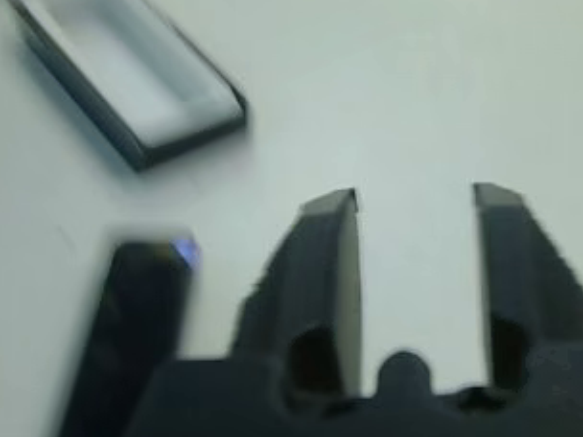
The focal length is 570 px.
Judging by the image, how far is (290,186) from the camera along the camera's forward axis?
24.2cm

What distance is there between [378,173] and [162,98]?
0.098 metres

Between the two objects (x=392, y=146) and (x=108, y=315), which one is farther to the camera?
(x=392, y=146)

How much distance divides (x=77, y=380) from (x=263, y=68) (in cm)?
17.1

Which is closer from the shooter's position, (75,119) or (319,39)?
(75,119)

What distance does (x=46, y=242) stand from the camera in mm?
220

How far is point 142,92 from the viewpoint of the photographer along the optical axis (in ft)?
0.870

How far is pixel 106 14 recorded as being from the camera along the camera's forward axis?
284 millimetres

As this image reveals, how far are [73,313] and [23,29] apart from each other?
13.7cm

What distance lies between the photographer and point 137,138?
226 mm

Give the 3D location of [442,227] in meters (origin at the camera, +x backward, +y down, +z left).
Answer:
(-0.233, 0.004, -0.062)

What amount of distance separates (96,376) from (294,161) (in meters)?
0.117

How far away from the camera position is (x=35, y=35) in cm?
26.3

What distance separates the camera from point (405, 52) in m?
0.305

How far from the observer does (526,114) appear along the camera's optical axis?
0.922 feet

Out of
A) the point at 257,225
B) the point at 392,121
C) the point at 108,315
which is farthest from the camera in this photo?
the point at 392,121

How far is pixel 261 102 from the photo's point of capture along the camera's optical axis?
0.273 m

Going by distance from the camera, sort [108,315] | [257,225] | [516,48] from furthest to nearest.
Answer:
[516,48], [257,225], [108,315]

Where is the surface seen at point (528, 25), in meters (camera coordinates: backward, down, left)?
(-0.332, -0.120, -0.145)

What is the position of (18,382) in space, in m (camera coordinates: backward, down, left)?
(-0.189, 0.049, 0.079)

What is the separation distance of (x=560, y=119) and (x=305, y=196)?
0.147m

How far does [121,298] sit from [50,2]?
0.149 meters

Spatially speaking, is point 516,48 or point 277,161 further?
point 516,48
